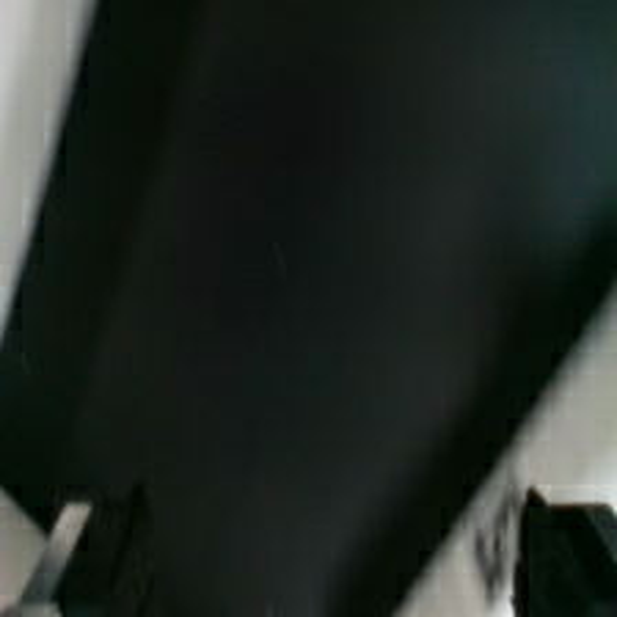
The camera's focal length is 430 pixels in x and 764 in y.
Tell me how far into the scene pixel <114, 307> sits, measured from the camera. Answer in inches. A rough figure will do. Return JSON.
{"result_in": 7}
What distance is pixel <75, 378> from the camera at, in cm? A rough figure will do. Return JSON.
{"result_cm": 17}
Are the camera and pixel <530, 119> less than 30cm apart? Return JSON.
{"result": true}
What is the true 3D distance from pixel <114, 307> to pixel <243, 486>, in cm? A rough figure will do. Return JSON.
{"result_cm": 6}
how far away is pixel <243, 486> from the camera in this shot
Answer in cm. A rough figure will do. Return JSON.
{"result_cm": 18}
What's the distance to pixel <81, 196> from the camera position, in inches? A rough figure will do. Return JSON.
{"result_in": 6}
